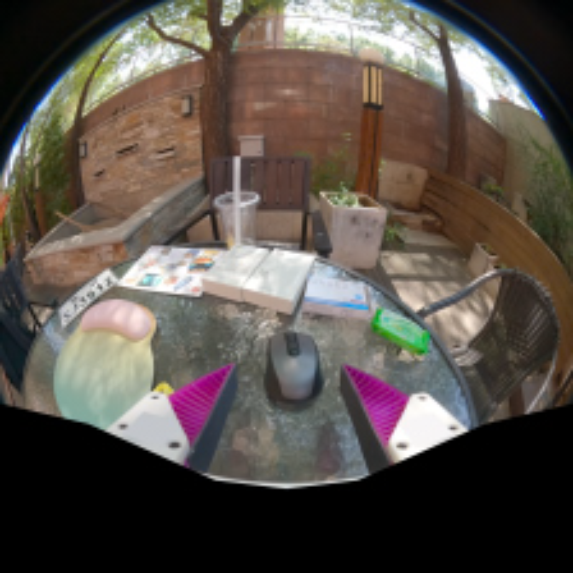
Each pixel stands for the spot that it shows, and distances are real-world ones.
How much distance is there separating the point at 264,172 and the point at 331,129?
7.824ft

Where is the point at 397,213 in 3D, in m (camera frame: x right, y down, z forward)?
(1.428, -0.929, 2.528)

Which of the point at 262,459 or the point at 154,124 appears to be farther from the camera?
the point at 154,124

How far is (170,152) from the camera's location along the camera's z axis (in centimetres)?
240.7

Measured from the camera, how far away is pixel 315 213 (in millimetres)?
945

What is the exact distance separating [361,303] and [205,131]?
298.2cm

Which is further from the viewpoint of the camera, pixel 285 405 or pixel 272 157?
pixel 272 157

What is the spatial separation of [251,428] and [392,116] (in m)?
3.727

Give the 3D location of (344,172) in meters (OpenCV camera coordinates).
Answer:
(0.835, -1.651, 2.902)

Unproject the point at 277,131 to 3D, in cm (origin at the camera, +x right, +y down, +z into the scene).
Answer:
(-12.9, -212.7, 255.8)

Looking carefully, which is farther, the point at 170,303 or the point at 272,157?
the point at 272,157

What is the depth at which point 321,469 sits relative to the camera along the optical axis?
0.507 ft

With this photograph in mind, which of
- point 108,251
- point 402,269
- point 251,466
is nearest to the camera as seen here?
point 251,466

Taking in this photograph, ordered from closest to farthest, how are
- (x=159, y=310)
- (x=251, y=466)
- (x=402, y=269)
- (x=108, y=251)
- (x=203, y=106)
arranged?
(x=251, y=466) → (x=159, y=310) → (x=108, y=251) → (x=402, y=269) → (x=203, y=106)

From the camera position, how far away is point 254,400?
217mm

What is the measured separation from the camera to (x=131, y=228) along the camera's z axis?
1326 mm

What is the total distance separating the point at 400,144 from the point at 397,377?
3.594m

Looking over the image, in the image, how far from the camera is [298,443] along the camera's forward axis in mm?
179

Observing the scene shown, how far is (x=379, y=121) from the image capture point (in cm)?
144.7

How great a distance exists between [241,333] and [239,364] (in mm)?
49

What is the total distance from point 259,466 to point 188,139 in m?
3.346

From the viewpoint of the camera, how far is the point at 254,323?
1.004 ft

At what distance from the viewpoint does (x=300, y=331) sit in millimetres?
297
